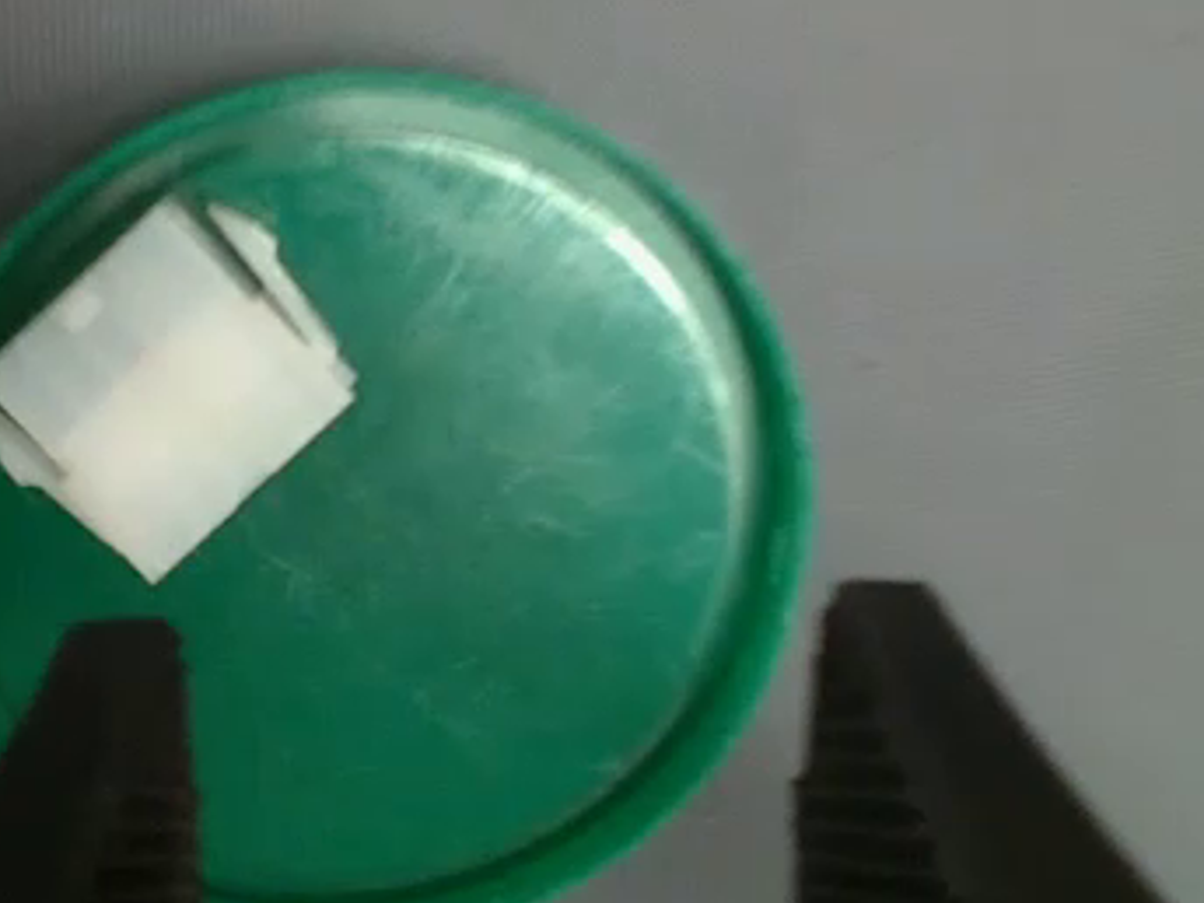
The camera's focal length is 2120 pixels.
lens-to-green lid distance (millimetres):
204
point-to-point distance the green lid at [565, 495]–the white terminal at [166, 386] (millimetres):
42
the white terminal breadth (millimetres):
28
